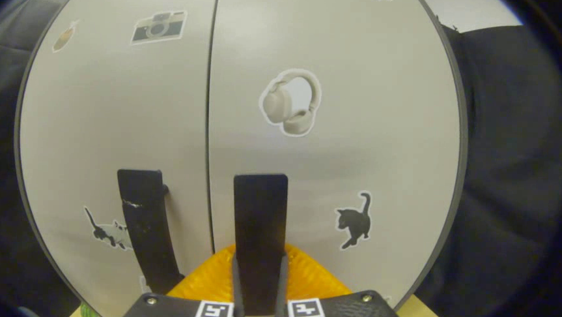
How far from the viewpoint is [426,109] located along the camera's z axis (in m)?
0.175

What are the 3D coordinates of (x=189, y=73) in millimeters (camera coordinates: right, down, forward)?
(-67, -73, 133)

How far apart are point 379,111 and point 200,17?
17.7 cm

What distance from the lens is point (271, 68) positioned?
142 millimetres

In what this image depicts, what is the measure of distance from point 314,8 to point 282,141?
5.93 inches

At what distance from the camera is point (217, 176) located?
14.3cm

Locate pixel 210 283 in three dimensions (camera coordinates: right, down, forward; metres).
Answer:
(-0.034, 0.072, 0.084)

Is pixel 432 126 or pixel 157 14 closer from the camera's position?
pixel 157 14

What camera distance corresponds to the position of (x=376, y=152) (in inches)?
6.45

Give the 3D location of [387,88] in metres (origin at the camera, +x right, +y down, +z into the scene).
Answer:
(0.097, -0.070, 0.160)

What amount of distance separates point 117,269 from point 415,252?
1.118 feet

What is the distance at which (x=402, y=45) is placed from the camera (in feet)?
0.546

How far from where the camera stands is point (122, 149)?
5.10 inches

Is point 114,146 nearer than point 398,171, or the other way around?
point 114,146

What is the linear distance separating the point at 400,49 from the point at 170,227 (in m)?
0.291

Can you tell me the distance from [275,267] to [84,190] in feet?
0.592

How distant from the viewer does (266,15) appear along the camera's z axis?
0.138 m

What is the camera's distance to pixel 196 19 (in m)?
0.128

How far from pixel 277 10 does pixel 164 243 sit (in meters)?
0.225

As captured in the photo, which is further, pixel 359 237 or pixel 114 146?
pixel 359 237

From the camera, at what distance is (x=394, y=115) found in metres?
0.165
